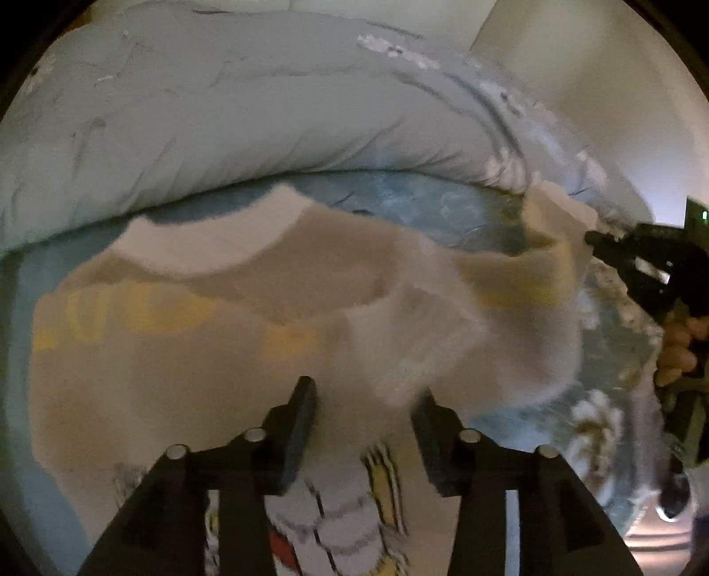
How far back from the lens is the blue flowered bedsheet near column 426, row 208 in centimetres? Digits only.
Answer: 25.2
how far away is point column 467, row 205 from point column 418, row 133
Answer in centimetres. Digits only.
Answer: 10.1
